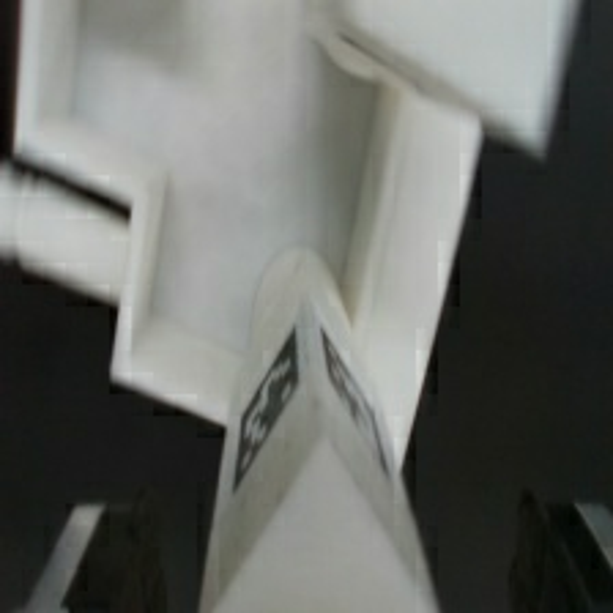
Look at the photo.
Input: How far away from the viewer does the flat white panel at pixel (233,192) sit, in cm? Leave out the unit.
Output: 14.8
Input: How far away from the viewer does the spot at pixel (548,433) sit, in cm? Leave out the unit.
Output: 17.9
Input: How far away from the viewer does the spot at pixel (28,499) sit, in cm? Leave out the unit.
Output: 16.3
